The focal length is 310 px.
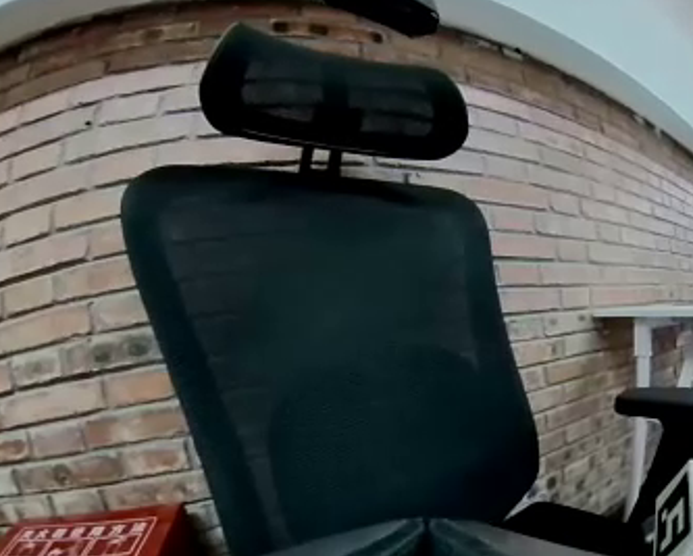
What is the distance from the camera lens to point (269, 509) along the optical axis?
0.967ft

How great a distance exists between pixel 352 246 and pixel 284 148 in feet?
0.947

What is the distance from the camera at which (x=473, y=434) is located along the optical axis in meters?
0.390

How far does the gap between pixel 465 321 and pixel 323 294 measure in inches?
8.79

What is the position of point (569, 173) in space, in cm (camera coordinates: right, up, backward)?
(62.0, 34.3, -78.7)

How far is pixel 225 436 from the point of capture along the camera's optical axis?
317mm

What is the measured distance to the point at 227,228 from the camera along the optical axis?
419 mm

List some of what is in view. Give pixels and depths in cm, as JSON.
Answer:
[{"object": "backrest", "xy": [329, 363], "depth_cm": 38.5}]

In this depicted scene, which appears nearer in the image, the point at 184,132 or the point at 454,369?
the point at 454,369

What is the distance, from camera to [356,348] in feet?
1.318

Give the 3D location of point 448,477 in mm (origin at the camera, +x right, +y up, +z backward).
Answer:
(133, -273, -355)

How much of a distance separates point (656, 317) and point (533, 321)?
1.213 feet

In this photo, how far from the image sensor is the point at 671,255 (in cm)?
90.3

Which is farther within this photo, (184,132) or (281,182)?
(184,132)

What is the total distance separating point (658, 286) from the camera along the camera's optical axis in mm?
856

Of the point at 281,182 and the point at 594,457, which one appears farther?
the point at 594,457

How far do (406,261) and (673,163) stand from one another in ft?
5.082

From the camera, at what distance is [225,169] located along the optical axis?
0.450 metres
